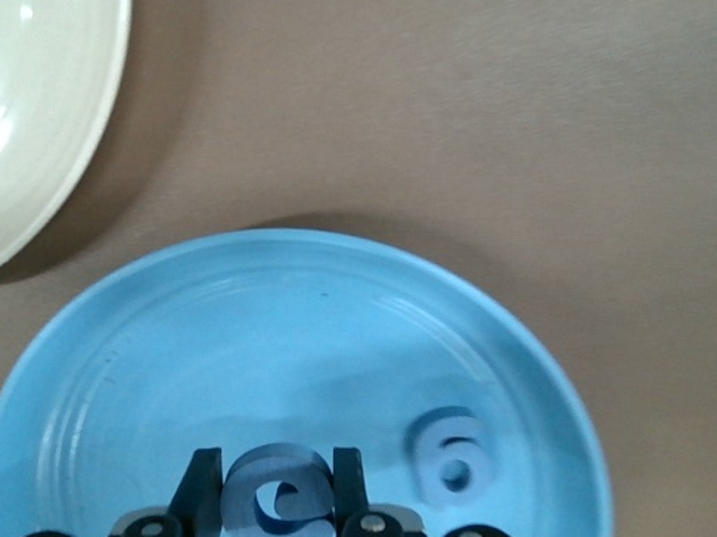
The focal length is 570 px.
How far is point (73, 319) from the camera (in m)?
0.171
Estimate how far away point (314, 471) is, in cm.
14.6
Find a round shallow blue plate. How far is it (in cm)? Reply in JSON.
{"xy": [242, 341], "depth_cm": 19.1}
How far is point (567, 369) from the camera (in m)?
0.191
